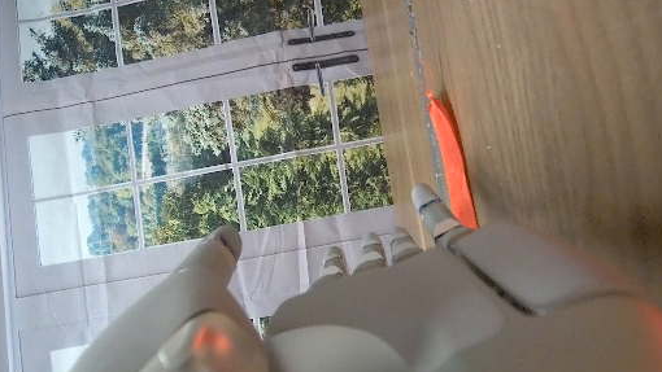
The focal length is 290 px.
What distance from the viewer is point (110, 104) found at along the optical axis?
551mm

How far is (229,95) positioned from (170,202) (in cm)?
21.8

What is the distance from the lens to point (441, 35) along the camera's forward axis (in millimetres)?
225

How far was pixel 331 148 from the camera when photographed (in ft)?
1.791

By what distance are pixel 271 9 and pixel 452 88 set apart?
463mm

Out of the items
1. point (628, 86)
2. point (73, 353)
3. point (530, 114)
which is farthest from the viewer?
point (73, 353)

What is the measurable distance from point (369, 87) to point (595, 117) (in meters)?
0.469

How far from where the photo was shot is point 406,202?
0.424m

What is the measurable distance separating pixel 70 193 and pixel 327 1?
59.9 centimetres

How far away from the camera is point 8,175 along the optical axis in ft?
1.765

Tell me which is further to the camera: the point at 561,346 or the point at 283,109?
the point at 283,109

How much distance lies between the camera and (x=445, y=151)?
24.3 cm

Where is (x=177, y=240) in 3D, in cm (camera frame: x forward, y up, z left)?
(53.1, -9.5, 29.1)

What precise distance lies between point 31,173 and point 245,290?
1.540 ft

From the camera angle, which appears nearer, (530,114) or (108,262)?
(530,114)

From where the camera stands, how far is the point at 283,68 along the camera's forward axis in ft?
1.797

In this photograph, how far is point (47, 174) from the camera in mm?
539

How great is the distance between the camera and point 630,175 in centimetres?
9.8

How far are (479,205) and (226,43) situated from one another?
530 millimetres

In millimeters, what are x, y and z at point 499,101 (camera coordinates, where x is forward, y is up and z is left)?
(164, 42, -92)

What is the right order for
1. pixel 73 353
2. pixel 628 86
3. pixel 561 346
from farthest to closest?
pixel 73 353 > pixel 628 86 > pixel 561 346

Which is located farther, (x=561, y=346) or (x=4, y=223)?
(x=4, y=223)

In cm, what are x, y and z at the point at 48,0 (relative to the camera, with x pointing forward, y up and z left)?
(56.7, 34.2, 56.7)
